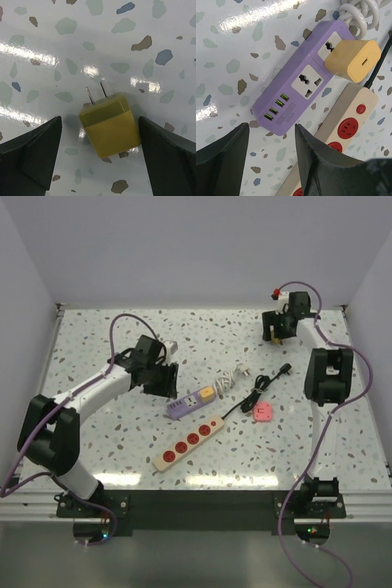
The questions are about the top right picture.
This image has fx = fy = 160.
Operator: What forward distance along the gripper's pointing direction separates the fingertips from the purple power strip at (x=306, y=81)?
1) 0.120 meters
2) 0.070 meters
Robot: 2) 0.070 meters
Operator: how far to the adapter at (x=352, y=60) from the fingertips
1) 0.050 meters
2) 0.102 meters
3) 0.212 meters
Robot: 2) 0.102 meters
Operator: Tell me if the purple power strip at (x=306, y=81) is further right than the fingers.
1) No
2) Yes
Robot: 2) Yes
